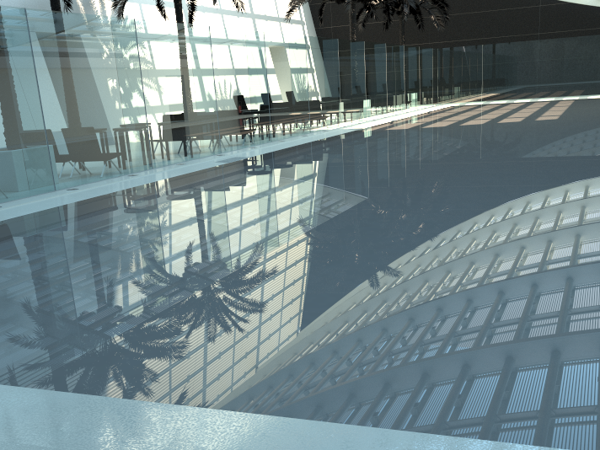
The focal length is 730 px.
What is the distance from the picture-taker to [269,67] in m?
19.3

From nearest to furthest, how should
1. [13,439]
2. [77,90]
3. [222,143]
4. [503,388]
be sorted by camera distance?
[13,439] → [503,388] → [77,90] → [222,143]

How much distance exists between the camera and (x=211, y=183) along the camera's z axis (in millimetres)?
11791

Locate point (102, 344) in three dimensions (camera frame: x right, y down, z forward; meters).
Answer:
(-1.15, 0.69, 4.20)

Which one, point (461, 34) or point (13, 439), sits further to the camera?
point (461, 34)

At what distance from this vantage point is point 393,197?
9066mm

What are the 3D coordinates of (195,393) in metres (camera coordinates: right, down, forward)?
(-0.49, 0.79, 3.38)

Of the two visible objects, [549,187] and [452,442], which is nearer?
[452,442]

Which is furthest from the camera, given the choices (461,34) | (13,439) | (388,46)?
(461,34)

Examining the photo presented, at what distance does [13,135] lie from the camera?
10.9 metres

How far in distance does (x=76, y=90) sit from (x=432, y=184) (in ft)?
19.8

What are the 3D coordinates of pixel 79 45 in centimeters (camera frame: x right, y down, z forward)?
(-356, -286, 1239)

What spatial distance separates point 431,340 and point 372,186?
634 cm

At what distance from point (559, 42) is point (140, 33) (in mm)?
27233

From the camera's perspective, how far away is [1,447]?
2.84 m

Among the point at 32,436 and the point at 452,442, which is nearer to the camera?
the point at 452,442

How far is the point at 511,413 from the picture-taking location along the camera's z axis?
2.98m

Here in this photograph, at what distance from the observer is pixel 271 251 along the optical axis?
6440 mm

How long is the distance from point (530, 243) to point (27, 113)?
8.03m

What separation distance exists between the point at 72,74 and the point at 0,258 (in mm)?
5969

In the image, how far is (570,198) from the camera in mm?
8170

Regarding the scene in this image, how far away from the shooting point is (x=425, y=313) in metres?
4.40

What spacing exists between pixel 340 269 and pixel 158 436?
9.57 feet
